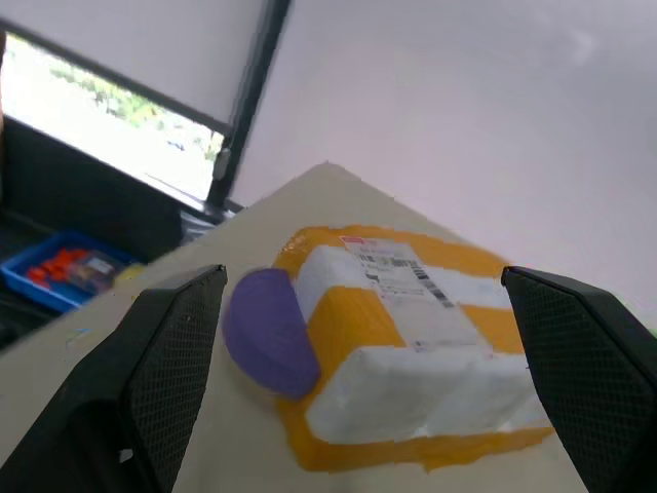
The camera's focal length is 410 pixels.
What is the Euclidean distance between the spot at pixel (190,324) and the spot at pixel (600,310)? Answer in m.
around 0.08 meters
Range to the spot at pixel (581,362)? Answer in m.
around 0.07 meters
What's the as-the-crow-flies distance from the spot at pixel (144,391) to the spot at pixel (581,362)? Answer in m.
around 0.08 meters
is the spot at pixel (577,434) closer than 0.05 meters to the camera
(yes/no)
no
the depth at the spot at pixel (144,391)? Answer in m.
around 0.06 meters
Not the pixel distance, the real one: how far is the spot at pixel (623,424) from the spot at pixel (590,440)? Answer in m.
around 0.01 meters
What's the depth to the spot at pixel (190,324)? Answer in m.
around 0.08 meters
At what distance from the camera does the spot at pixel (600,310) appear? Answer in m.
around 0.07 meters
